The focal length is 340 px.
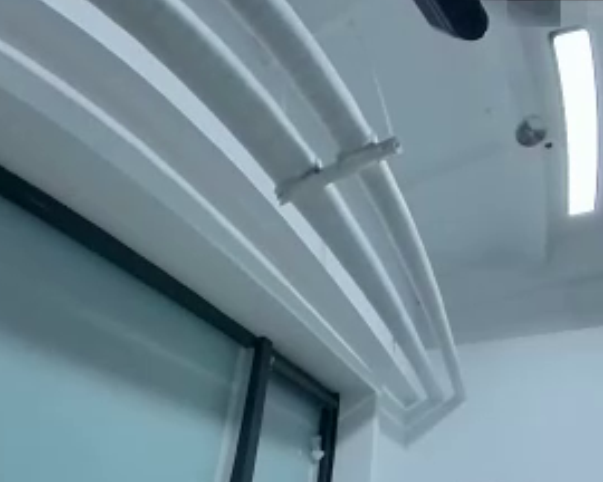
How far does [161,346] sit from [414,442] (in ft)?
7.646

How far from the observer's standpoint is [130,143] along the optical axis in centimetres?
90.8

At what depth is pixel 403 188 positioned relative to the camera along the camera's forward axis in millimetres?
2617

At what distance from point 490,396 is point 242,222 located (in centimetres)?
244.9

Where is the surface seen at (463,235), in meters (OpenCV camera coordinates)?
(1.334, -0.095, 2.939)

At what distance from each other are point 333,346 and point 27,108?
155.7 centimetres

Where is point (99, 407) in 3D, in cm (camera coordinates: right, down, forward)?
(-59.7, 48.2, 79.9)

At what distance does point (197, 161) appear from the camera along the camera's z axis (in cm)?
108.1

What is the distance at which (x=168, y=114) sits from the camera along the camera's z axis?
0.964 m

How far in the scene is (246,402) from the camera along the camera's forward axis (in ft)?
4.400

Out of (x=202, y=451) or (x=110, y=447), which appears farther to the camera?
(x=202, y=451)

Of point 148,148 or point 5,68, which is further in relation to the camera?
point 148,148

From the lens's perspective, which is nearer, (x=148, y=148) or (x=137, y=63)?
(x=137, y=63)

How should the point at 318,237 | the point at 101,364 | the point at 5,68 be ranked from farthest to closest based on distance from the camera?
the point at 318,237, the point at 101,364, the point at 5,68

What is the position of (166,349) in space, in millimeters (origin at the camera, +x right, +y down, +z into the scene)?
(-485, 384, 1123)

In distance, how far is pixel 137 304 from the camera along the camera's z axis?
108.2 cm

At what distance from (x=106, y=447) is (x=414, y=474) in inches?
96.62

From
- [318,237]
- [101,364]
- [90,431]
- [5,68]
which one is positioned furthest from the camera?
[318,237]

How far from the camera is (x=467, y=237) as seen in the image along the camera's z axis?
2.951m

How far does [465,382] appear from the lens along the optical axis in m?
2.644

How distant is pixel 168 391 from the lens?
1.056 m

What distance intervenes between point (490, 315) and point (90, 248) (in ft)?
10.165

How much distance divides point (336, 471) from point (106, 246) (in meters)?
1.764
